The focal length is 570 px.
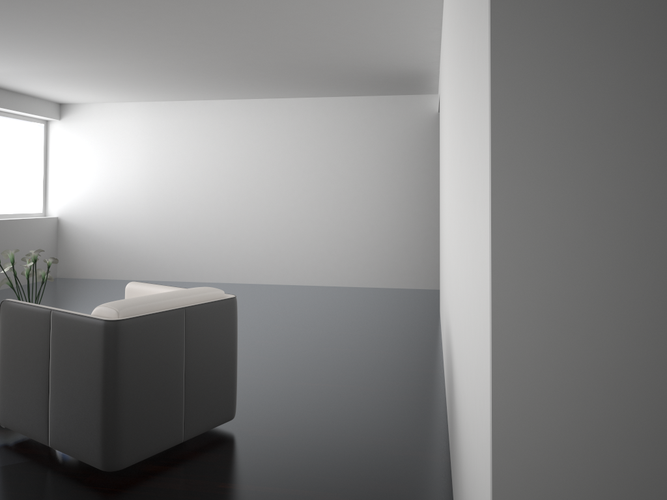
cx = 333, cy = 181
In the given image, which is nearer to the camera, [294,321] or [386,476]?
[386,476]

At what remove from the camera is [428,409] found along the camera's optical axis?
316 cm

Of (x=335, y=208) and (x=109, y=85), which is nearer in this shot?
(x=109, y=85)

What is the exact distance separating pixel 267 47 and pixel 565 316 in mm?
4610

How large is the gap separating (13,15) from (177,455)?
11.2 feet

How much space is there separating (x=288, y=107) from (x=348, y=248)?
6.72 feet

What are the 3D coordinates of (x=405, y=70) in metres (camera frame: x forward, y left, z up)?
(6.01, -0.75, 1.16)

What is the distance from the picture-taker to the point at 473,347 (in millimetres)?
1145

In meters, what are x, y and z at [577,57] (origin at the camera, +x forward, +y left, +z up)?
(0.81, -0.34, 0.17)

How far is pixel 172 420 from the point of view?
8.35ft

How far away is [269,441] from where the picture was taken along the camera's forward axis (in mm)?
2728

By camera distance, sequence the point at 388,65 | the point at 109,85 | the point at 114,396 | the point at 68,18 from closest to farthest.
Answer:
1. the point at 114,396
2. the point at 68,18
3. the point at 388,65
4. the point at 109,85

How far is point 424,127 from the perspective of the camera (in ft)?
24.2

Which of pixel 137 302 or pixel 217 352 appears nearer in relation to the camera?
pixel 137 302

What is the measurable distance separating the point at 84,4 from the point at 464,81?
3402 millimetres

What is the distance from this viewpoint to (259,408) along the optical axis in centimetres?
316

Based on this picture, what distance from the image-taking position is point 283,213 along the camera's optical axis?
767cm

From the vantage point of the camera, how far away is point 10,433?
2812mm

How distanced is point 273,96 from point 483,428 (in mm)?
6932

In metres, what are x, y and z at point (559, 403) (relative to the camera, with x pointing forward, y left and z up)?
(0.80, -0.31, -0.31)

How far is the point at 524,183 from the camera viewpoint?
813 millimetres

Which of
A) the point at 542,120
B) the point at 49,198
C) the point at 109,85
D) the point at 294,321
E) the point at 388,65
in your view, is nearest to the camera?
the point at 542,120

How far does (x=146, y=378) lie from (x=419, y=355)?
2.33 metres
